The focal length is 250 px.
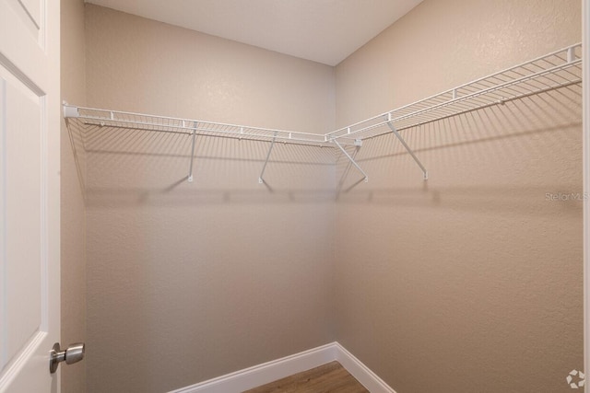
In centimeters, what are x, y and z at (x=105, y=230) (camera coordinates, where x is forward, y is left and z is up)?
(140, 108, -19)

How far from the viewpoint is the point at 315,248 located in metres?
2.03

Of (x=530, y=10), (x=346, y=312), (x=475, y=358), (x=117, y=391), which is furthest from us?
(x=346, y=312)

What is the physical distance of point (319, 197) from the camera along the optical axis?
2045mm

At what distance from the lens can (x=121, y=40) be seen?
144 cm

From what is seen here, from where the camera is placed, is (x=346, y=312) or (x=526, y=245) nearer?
(x=526, y=245)

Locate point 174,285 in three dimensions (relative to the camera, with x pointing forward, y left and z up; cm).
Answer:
(156, 76, -57)

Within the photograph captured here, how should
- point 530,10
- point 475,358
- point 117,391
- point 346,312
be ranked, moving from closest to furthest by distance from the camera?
point 530,10 < point 475,358 < point 117,391 < point 346,312

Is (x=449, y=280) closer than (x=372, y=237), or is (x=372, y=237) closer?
(x=449, y=280)

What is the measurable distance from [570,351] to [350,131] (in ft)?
5.06

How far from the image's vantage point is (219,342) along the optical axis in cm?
168

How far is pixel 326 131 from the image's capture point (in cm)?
208

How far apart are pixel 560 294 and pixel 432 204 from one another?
581 millimetres

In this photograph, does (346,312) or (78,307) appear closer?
(78,307)

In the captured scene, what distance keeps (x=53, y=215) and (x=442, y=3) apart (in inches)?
74.4

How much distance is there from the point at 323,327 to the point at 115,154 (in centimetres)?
195

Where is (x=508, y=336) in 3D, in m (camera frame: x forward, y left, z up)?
(1.04, -0.90, -0.59)

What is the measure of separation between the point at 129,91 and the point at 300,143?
1.15m

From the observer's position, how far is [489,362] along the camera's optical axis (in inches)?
43.4

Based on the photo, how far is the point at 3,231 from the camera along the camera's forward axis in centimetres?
45

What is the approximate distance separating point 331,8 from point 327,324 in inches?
89.6

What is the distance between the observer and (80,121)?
130cm

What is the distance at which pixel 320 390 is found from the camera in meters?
1.74
